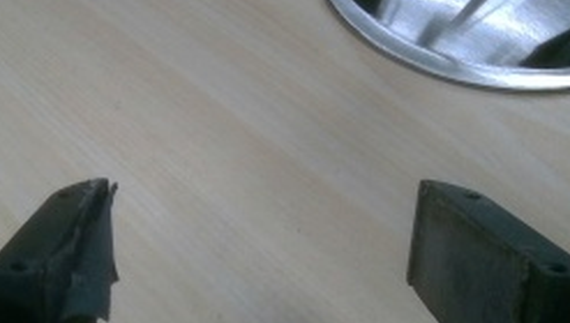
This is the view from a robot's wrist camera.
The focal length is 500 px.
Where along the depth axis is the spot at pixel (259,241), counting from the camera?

155 millimetres

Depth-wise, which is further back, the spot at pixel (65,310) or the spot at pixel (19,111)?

The spot at pixel (19,111)

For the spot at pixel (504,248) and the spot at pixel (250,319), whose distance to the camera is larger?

The spot at pixel (250,319)

